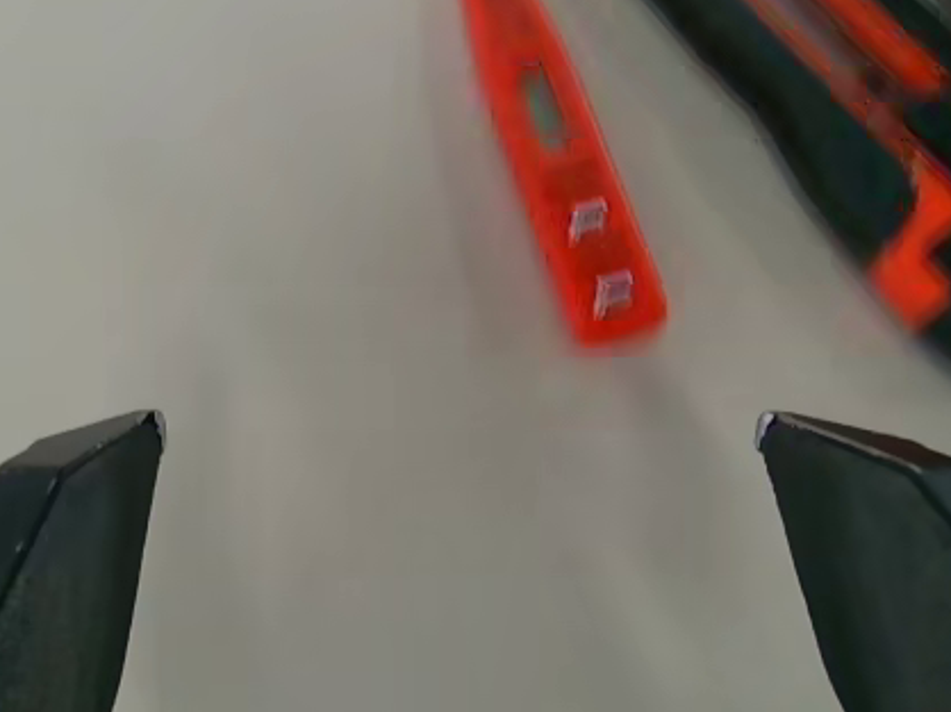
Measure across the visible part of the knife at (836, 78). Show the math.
Actual size ≈ 3.8 cm
Edges: (769, 133), (934, 1)
Size in the image = √((934 − 769)² + (133 − 1)²) = 211 px
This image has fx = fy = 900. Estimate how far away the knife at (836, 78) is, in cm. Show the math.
Distance from the camera = focal length × actual size / size in the image = 900 × 3.8 / 211 = 16.2 cm
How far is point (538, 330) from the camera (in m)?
0.166
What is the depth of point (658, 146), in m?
0.174
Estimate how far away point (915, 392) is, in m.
0.160
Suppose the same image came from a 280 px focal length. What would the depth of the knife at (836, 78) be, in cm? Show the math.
Distance from the camera = focal length × actual size / size in the image = 280 × 3.8 / 211 = 5.0 cm
